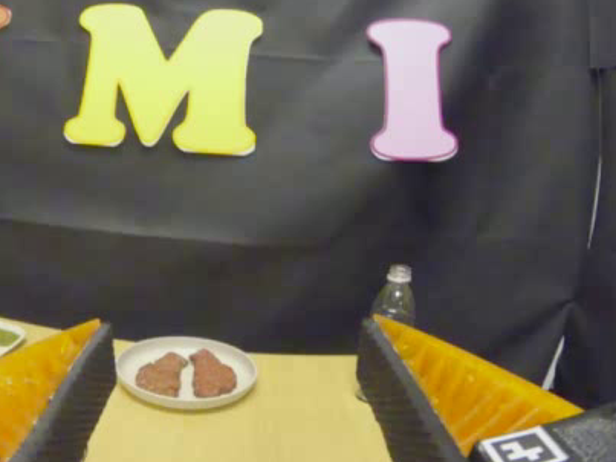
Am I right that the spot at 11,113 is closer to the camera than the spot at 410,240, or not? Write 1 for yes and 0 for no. 1
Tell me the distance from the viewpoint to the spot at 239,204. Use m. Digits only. 0.874
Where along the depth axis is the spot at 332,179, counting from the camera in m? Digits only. 0.892
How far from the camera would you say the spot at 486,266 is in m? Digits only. 0.987
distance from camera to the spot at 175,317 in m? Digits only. 0.888
